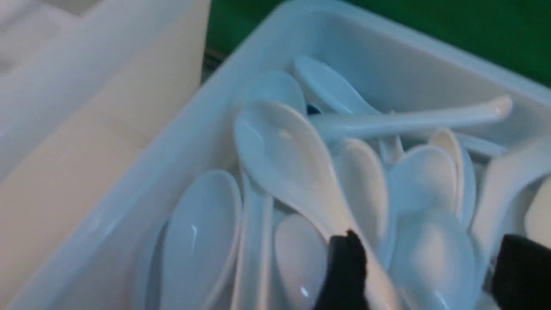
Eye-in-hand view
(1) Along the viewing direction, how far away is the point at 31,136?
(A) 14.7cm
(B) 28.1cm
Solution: B
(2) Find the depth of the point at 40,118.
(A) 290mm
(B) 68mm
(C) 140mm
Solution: A
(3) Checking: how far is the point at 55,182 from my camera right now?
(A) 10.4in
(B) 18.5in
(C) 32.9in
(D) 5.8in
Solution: A
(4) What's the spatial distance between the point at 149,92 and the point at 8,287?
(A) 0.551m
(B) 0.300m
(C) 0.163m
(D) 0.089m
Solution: C
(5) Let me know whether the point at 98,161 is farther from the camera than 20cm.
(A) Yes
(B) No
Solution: A
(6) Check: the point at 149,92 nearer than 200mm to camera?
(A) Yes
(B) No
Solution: B
